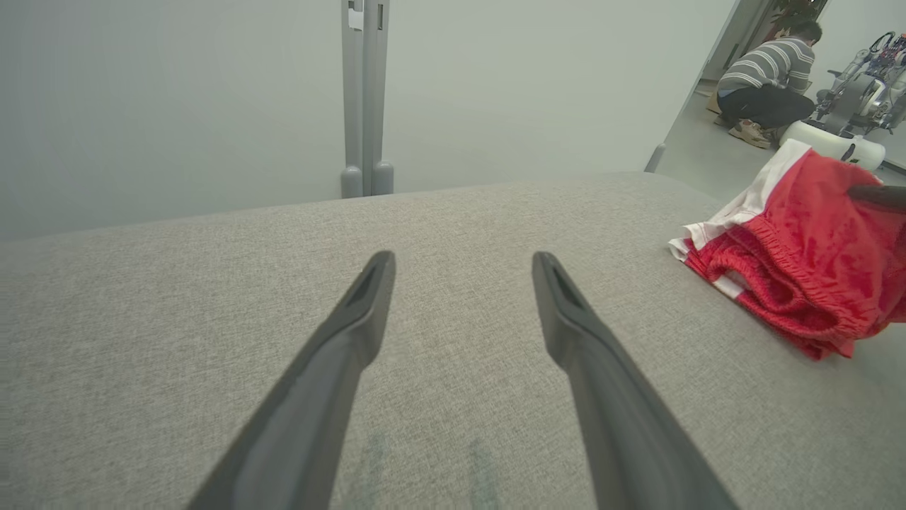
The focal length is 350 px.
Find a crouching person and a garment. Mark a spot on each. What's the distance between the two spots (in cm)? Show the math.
Crouching person: pixel (768, 78), depth: about 200.4 cm
Garment: pixel (800, 263), depth: about 25.8 cm
Offset across the image: about 193.7 cm
Depth offset = 200.4 - 25.8 = 174.6 cm
Straight-line distance = sqrt(offset across the image^2 + depth offset^2) = sqrt(193.7^2 + 174.6^2) = 260.8 cm
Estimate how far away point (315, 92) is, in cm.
51.1
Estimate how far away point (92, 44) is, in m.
0.361
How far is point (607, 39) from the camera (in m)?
0.713
